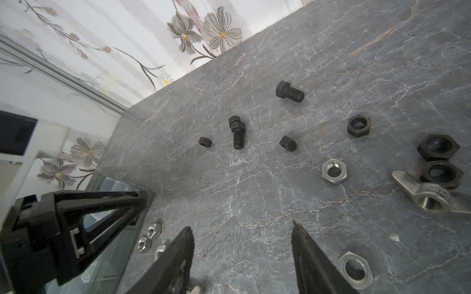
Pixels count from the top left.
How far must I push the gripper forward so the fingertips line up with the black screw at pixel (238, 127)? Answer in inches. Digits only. 7.5
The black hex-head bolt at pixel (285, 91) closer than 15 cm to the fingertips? No.
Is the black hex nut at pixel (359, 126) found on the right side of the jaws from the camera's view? Yes.
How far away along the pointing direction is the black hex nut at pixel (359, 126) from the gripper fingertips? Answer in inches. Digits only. 4.5
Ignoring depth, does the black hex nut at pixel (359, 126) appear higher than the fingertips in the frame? Yes.
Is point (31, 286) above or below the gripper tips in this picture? Below.
